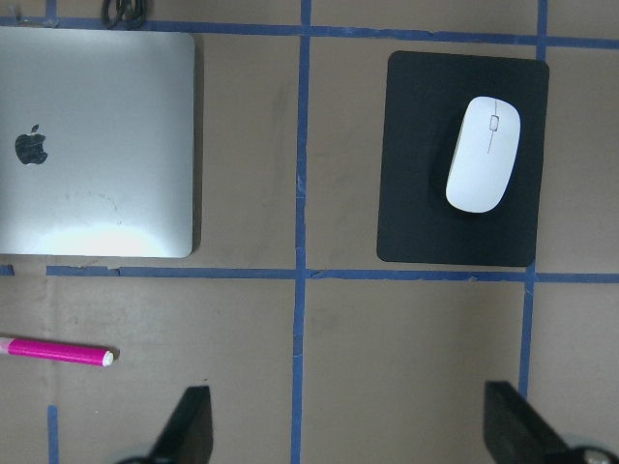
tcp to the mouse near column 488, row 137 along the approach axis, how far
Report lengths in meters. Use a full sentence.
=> Along the tool axis, the mouse near column 488, row 137 sits beyond the tool tip by 0.288 m.
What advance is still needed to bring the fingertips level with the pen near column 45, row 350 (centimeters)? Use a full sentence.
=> The fingertips would draw level with the pen near column 45, row 350 after a forward move of 27.0 cm.
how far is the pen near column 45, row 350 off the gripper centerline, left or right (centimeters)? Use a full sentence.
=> Lining my fingers up with the pen near column 45, row 350 takes a sideways move of 27.3 cm to the left.
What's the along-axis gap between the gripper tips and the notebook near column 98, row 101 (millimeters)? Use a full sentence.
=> The approach depth from the fingertips to the notebook near column 98, row 101 is about 286 mm.
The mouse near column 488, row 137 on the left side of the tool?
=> no
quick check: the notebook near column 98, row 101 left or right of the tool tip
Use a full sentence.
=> Measured against the claw, the notebook near column 98, row 101 lies left.
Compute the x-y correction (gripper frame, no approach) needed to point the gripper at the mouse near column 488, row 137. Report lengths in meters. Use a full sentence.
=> The in-plane displacement from the gripper axis to the mouse near column 488, row 137 amounts to 0.158 m to the right and 0.117 m up.
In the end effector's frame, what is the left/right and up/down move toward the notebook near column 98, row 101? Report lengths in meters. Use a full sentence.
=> To center the notebook near column 98, row 101 on the tool axis, the gripper moves 0.216 m to the left and 0.151 m up.
